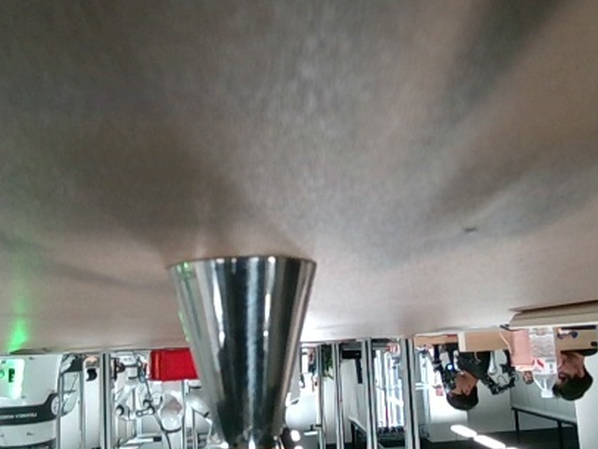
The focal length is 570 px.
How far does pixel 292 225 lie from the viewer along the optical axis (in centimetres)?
10.8

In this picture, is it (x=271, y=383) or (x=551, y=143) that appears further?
(x=271, y=383)

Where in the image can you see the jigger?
(243,345)

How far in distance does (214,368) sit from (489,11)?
0.393 feet

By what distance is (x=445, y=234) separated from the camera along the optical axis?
125 millimetres

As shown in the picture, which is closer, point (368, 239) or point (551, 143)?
point (551, 143)

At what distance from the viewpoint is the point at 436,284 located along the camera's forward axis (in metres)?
0.24

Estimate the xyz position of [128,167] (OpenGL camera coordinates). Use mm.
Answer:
(-21, 7, -72)

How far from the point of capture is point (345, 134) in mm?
63

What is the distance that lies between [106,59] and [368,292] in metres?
0.22

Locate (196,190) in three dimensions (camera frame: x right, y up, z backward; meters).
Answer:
(-0.014, 0.005, -0.082)

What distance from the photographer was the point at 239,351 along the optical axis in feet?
0.46

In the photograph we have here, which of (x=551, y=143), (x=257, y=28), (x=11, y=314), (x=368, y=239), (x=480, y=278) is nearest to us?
(x=257, y=28)

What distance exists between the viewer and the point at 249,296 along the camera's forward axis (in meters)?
0.14

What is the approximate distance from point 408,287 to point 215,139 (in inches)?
7.85

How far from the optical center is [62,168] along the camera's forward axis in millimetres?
72

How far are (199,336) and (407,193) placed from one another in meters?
0.08

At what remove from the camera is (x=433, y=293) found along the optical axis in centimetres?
28.9
